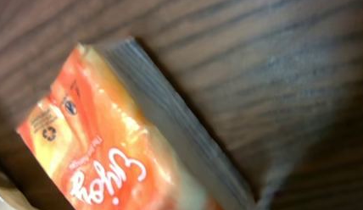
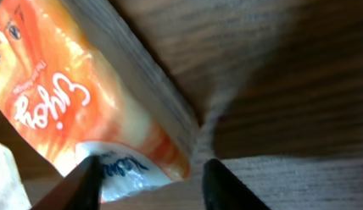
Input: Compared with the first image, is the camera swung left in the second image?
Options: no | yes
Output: no
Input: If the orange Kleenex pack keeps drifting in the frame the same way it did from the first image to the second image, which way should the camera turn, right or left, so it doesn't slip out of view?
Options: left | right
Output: left
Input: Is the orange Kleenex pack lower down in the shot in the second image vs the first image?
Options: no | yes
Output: no
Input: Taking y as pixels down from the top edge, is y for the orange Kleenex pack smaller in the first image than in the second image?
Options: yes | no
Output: no
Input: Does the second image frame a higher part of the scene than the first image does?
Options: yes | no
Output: no
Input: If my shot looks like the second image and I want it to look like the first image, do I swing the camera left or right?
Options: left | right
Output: left
